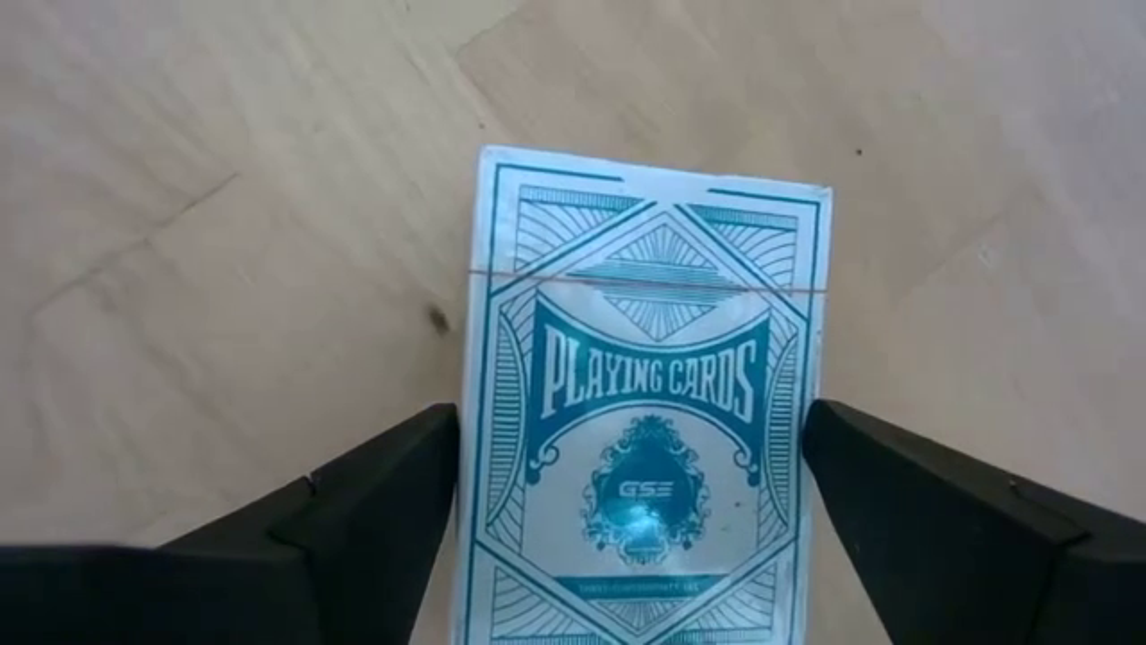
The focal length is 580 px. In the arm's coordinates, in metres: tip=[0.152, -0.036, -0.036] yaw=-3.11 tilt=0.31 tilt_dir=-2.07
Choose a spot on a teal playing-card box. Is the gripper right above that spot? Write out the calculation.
Teal playing-card box: at (640, 387)
Where the gripper would land: (631, 423)
Gap right in the picture ≈ -0.001 m
Gap up in the picture ≈ 0.008 m
Picture right, in the arm's axes = (cos(yaw), sin(yaw)) = (cos(-3.11), sin(-3.11)) = (-1.000, -0.032)
Picture up, in the arm's axes = (-sin(yaw), cos(yaw)) = (0.032, -1.000)
Move = gap right × picture right + gap up × picture up = -0.001 × (-1.000, -0.032) + 0.008 × (0.032, -1.000) = (0.001, -0.008) m
Goal = tip + move = (0.152, -0.036) + (0.001, -0.008) = (0.153, -0.044) m
Length of the move = √(0.001² + (-0.008)²) = 0.008 m
Lined up (within 0.02 m)? 0.008 < 0.02, so yes
